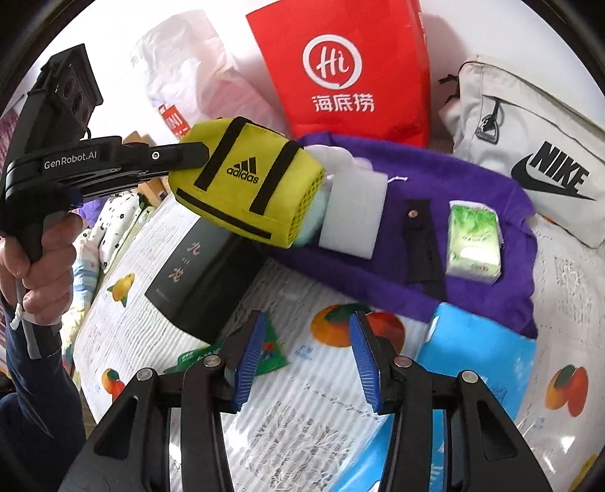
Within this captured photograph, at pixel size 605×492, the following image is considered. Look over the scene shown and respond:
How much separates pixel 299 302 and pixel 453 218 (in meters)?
0.177

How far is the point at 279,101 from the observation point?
35.9 cm

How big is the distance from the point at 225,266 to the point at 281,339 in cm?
8.5

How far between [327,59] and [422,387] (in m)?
0.345

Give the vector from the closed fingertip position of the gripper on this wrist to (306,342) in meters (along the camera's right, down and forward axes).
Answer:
(-0.001, 0.039, 0.070)

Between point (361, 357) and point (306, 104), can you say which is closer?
point (361, 357)

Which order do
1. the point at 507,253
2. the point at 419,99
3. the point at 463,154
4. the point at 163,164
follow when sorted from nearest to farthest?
the point at 163,164, the point at 507,253, the point at 419,99, the point at 463,154

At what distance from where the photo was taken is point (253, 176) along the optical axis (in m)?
0.140

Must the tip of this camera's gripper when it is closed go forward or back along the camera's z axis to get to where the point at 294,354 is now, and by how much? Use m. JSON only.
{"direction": "forward", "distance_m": 0.066}

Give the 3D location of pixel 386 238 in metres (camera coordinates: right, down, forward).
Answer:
(0.083, -0.020, 0.234)

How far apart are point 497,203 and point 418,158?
12.1 centimetres

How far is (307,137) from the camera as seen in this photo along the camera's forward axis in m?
0.342

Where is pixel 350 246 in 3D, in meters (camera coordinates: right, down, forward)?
(0.041, -0.011, 0.216)

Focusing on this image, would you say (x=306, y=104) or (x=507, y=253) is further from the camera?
(x=306, y=104)

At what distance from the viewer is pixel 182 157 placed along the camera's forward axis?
0.128m

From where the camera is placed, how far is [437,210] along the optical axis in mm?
237

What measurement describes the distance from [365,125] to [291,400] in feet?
1.139

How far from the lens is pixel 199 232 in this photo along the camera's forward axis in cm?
22.7

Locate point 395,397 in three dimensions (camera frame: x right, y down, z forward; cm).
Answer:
(2.9, 4.6, 6.3)

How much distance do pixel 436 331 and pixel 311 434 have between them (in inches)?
4.98

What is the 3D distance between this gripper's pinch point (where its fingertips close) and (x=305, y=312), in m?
0.087

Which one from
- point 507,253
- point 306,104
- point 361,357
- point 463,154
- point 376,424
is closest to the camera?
point 361,357

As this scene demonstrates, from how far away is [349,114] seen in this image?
11.33 inches

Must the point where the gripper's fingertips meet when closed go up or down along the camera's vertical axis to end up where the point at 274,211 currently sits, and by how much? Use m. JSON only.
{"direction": "up", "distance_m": 0.064}

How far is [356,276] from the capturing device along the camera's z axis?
0.185m

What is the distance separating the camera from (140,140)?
25.73 inches

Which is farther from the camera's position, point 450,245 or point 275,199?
point 450,245
